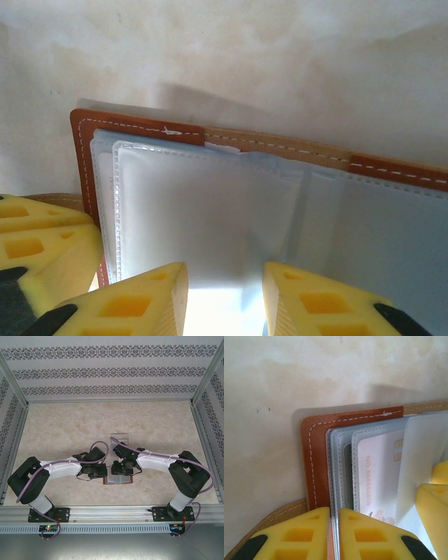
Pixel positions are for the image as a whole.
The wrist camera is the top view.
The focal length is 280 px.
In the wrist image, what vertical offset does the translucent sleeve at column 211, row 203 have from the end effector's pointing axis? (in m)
In the eye-in-hand camera, the up/down gap between the gripper's aim and the translucent sleeve at column 211, row 203 is 0.023m up.

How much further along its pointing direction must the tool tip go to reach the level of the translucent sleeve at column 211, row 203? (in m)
Along the gripper's pointing direction, the translucent sleeve at column 211, row 203 lies ahead of the fingertips by 0.009m.

